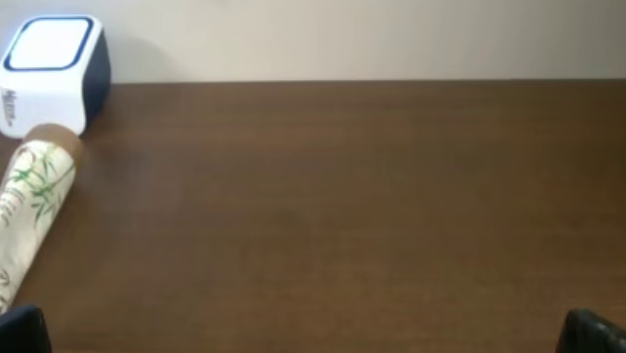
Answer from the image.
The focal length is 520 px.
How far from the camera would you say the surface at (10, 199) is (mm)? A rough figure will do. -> 336 mm
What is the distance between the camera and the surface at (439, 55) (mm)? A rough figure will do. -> 615 mm
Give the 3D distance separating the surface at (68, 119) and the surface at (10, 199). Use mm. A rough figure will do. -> 177 mm
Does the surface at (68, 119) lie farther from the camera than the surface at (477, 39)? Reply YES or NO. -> NO
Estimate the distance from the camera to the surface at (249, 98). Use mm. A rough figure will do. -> 583 mm
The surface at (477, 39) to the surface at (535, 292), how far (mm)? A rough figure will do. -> 360 mm
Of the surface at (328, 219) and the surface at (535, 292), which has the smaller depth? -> The surface at (535, 292)
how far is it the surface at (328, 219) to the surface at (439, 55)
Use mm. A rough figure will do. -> 311 mm
